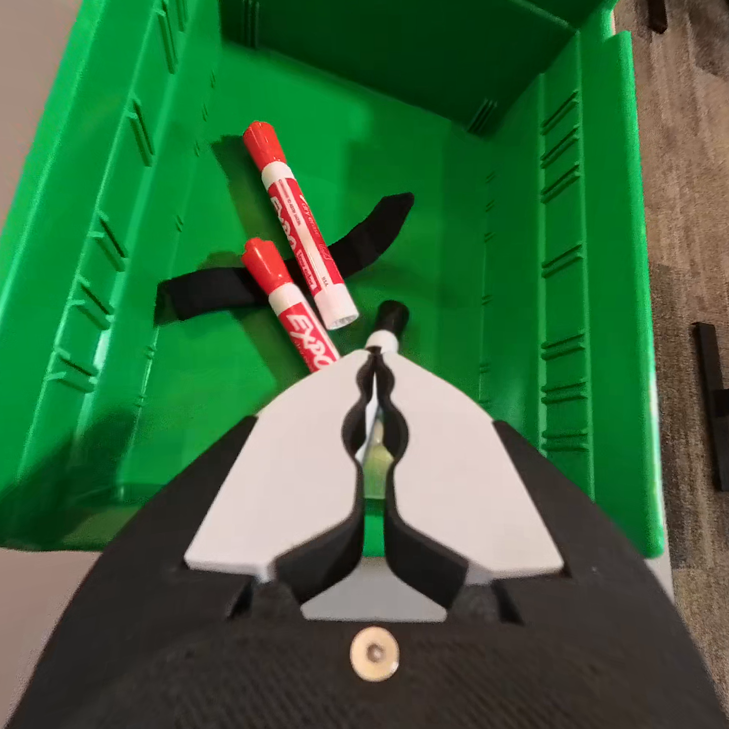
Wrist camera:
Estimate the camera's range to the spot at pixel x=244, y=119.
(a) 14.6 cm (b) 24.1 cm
b

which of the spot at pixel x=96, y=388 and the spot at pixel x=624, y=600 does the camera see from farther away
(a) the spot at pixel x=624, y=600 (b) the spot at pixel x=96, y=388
b

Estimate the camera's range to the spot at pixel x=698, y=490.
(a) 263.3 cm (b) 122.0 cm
b

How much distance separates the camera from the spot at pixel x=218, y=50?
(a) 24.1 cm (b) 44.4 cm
a

